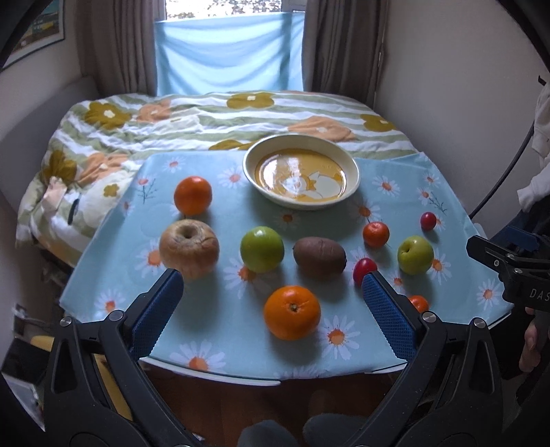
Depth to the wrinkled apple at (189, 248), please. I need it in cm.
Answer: 20.3 centimetres
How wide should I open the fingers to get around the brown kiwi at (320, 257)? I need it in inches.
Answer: 2.4 inches
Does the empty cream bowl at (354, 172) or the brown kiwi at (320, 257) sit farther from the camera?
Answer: the empty cream bowl
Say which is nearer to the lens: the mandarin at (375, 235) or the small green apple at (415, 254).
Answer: the small green apple
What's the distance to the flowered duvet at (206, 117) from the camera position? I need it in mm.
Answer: 931 millimetres
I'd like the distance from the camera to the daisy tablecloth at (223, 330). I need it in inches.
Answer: 7.9 inches
